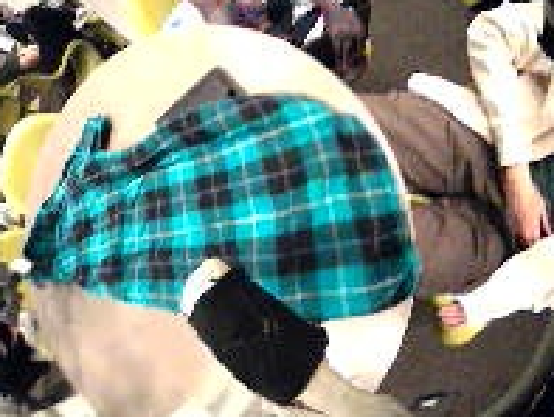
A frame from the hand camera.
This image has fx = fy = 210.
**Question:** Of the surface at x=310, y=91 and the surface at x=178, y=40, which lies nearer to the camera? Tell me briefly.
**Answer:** Pretty sure it's the surface at x=310, y=91.

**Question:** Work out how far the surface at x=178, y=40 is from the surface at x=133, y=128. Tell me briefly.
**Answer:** 18.8 centimetres or so.

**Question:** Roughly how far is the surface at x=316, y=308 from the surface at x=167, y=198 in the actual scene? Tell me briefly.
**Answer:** Roughly 21.7 centimetres.

